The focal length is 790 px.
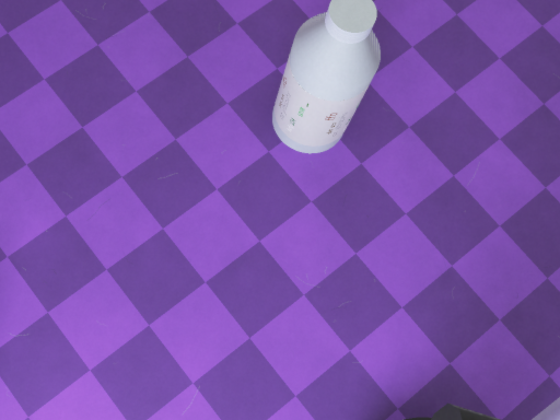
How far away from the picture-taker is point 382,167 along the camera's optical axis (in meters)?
0.640

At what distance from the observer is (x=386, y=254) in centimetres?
61.8

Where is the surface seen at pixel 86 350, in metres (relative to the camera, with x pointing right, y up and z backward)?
(-0.139, -0.101, -0.565)

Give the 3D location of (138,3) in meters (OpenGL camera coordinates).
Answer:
(-0.119, 0.173, -0.657)

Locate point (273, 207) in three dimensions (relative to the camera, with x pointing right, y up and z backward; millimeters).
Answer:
(-5, 2, -618)

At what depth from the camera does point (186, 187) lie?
24.13 inches

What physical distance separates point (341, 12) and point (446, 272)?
0.754 feet

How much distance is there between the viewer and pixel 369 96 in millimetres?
658

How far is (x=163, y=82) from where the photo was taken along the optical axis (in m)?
0.638

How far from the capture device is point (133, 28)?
25.56 inches

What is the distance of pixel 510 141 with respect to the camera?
0.663 m

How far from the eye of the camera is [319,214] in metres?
0.621

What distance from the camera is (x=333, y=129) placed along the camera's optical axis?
23.44 inches
